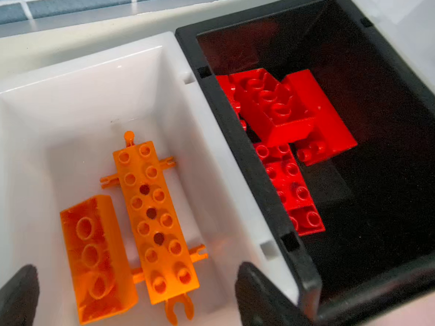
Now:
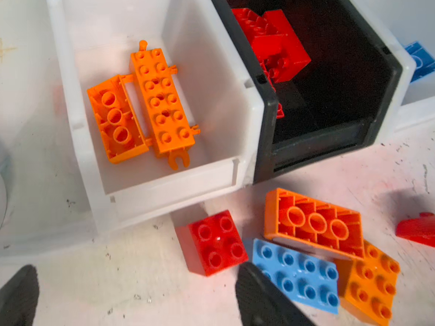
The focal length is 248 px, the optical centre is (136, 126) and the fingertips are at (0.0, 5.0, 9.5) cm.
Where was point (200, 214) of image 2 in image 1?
out of view
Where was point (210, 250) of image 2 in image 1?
out of view
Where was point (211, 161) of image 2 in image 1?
[227, 302]
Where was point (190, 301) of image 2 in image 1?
out of view
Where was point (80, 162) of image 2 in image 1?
out of view
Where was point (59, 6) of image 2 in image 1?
out of view
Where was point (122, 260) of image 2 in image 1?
out of view
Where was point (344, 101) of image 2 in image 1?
[420, 212]
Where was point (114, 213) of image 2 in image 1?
out of view
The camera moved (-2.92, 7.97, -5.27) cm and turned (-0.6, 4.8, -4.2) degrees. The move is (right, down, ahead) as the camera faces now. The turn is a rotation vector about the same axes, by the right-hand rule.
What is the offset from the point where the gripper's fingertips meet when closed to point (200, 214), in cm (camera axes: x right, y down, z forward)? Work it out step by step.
In image 1: out of view, so can't triangulate
Depth by eye ≈ 20.9 cm
Right of the camera ≈ 5.4 cm
Down from the camera ≈ 6.9 cm
Offset = (right, down, depth) - fingertips = (5.4, 6.9, 20.9) - (0.0, 5.0, 9.5) = (5.4, 1.9, 11.4) cm
Is that point where the fingertips would close? no
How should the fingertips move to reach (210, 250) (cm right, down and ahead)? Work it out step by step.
In image 1: out of view, so can't triangulate
Depth by eye ≈ 16.1 cm
Right of the camera ≈ 4.8 cm
Down from the camera ≈ 7.5 cm
Offset = (right, down, depth) - fingertips = (4.8, 7.5, 16.1) - (0.0, 5.0, 9.5) = (4.8, 2.5, 6.6) cm
Is that point where the fingertips would close? no
